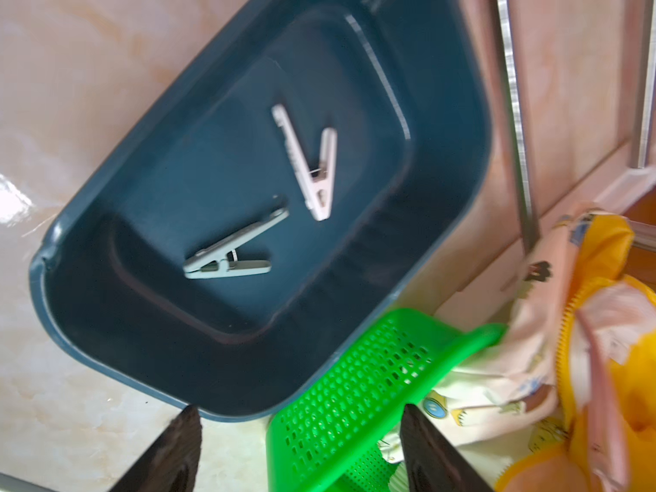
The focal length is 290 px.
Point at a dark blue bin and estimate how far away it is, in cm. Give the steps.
Location: (82, 321)
Edge pixels: (164, 92), (397, 295)
Size in pixels = √((397 - 164)² + (295 - 92)²) = 309 px
Physical size ≈ 16.5 cm
Distance = focal length · physical size / size in pixels = 290 · 16.5 / 309 = 15.5 cm
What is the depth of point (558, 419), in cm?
24.5
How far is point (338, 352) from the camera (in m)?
0.192
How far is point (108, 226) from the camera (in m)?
0.176
